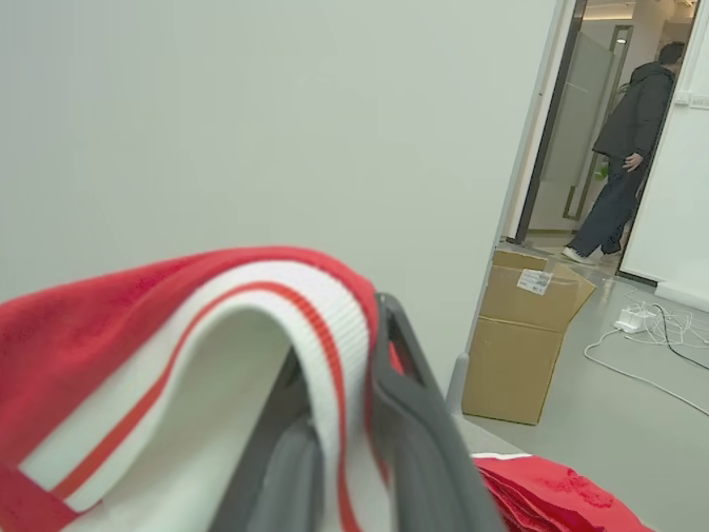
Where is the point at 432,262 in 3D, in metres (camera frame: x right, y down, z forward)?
(0.154, -0.007, 1.027)

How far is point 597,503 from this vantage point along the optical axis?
1.483 ft

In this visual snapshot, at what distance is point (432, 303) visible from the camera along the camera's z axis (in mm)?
1052

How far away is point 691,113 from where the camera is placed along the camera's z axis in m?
3.481

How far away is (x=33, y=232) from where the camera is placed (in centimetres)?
53.2

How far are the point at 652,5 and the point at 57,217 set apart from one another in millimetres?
4986

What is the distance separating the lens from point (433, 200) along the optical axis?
974 mm

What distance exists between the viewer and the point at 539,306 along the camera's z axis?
1.591m

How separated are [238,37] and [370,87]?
233 millimetres

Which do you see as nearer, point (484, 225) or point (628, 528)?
point (628, 528)

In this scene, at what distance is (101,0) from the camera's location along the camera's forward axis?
52.0cm

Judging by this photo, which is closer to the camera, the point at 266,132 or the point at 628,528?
the point at 628,528

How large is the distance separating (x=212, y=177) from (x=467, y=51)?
53.4 centimetres

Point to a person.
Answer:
(628, 153)

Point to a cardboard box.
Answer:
[524,336]

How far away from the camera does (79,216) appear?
0.560 metres

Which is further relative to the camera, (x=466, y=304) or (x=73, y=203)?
(x=466, y=304)

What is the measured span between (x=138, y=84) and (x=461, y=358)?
85.8 cm

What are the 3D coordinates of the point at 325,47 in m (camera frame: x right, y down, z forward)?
(-0.042, -0.304, 0.720)
